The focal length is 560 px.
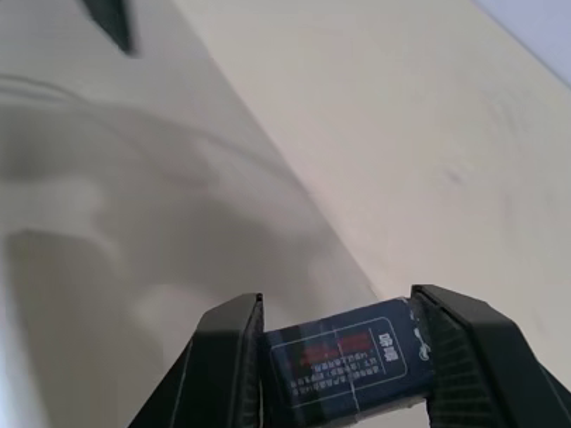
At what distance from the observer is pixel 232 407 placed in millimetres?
64

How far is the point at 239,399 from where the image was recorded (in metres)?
0.07

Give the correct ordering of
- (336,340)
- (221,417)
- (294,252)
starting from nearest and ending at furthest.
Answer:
(221,417), (336,340), (294,252)

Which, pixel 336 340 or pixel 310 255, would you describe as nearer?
pixel 336 340

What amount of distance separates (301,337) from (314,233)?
0.30m

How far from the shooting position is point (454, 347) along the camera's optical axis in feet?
0.26

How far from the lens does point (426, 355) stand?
0.09m

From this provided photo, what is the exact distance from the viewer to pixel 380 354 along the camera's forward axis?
90 millimetres

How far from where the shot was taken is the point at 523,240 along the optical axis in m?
0.45

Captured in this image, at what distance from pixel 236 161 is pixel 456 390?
13.75 inches

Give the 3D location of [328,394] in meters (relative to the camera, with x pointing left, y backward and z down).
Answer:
(-0.007, -0.085, 0.029)

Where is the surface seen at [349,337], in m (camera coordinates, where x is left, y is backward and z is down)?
(-0.011, -0.091, 0.021)

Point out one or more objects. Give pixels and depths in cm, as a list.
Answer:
- small dark labelled block (343,362): 8.8 cm

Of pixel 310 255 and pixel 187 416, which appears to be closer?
pixel 187 416

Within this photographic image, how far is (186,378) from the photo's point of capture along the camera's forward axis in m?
0.07

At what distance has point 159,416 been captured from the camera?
65mm

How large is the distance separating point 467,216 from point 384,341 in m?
0.39
